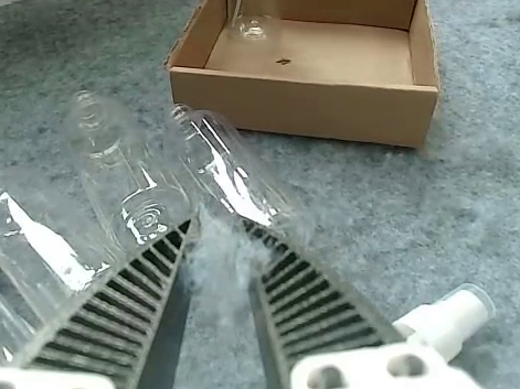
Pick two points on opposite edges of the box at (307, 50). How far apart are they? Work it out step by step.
Physical size: about 15.8 cm
Endpoints: (180, 37), (437, 65)
Apparent size = sqrt((437 - 180)^2 + (65 - 37)^2) = 259 px
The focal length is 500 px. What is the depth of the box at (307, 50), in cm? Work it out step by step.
Distance from the camera = focal length * physical size / apparent size = 500 * 15.8 / 259 = 30.5 cm
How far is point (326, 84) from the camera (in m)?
0.273
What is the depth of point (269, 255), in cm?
11.6
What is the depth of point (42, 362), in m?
0.085
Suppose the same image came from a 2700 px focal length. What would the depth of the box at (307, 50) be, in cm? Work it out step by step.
Distance from the camera = focal length * physical size / apparent size = 2700 * 15.8 / 259 = 164.7 cm
